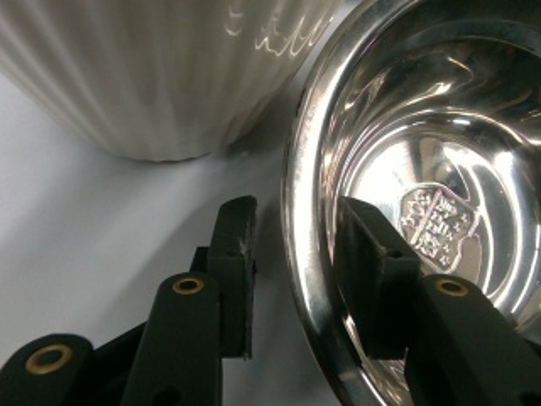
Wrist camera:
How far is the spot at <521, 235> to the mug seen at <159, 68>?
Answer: 13.3 centimetres.
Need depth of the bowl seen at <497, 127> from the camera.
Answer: 12.5 centimetres.
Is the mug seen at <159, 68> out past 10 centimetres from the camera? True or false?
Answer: False.
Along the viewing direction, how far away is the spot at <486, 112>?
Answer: 12.0 centimetres.
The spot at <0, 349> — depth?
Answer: 9.8 centimetres.
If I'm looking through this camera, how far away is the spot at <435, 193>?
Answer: 12.4 centimetres.
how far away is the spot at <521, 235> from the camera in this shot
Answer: 12.9 centimetres.
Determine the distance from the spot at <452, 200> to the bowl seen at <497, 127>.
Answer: 2.8 centimetres.
